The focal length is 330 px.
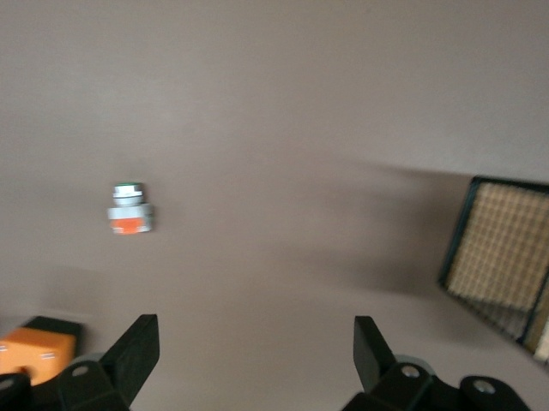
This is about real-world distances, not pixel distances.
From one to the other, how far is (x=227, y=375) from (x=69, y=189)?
0.337 meters

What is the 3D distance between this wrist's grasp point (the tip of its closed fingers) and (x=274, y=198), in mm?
281

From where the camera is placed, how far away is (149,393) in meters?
0.484

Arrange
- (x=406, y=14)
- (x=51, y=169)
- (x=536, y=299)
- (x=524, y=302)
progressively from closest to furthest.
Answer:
(x=536, y=299) → (x=524, y=302) → (x=406, y=14) → (x=51, y=169)

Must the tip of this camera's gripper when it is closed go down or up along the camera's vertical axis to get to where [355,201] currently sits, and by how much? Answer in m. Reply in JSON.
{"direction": "up", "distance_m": 0.072}

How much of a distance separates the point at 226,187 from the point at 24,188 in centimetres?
26.3

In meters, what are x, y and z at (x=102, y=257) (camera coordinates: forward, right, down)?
(0.447, -0.236, 0.065)

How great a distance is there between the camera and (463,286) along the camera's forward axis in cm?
42.8

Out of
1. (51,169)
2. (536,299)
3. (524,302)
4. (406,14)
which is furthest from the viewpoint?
(51,169)

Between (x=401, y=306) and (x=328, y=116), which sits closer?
(x=328, y=116)

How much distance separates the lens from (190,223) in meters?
0.439

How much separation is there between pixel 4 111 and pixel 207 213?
0.279 meters

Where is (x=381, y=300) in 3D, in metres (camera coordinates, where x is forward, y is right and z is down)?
(0.462, 0.145, 0.127)

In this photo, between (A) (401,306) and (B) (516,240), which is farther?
(A) (401,306)

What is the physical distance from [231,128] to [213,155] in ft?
0.136

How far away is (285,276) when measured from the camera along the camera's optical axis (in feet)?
1.490

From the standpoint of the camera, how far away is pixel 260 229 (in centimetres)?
44.1

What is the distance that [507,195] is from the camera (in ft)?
1.286

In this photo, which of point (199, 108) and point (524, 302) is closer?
point (524, 302)

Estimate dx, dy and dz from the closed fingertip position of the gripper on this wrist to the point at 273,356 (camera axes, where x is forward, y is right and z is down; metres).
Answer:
(0.311, 0.005, 0.150)

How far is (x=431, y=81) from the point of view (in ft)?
1.346

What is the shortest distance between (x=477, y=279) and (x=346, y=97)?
279mm

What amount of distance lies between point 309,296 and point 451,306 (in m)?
0.202

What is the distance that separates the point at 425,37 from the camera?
401mm

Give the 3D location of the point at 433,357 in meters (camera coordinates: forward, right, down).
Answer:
(0.478, 0.227, 0.216)

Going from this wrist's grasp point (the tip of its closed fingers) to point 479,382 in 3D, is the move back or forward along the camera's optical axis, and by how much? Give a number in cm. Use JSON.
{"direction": "back", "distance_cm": 6.7}

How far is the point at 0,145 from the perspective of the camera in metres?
0.418
